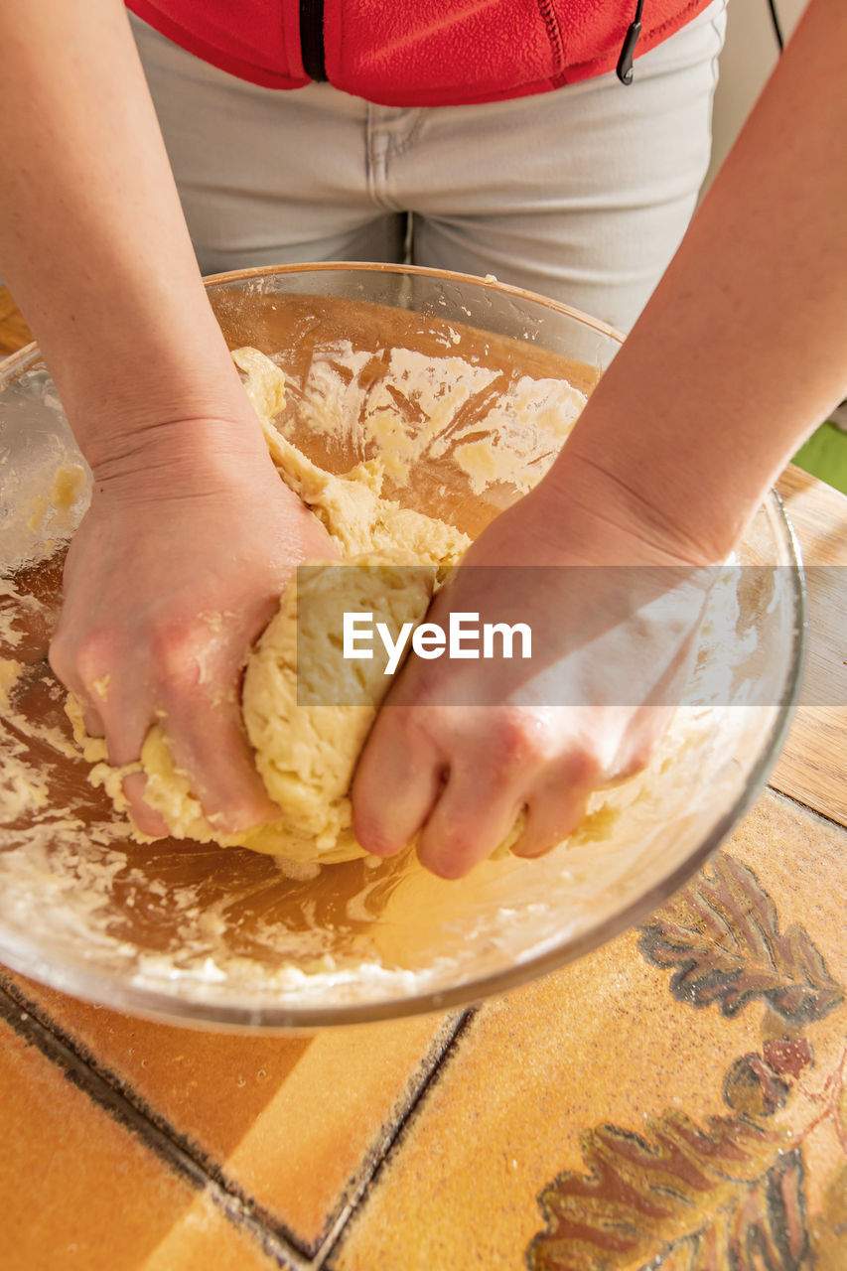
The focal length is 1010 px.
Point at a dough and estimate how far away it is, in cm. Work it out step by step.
Pixel: (306, 653)
Edge pixels: (248, 844), (374, 459)
Span in the image = √((374 - 248)² + (844 - 459)²) = 405 px
Real span ≈ 17.0 cm
Depth = focal length · real span / span in the image = 1010 · 17.0 / 405 = 42.4 cm
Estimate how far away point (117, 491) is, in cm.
44.0
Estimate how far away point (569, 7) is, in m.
0.572
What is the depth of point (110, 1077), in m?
0.424
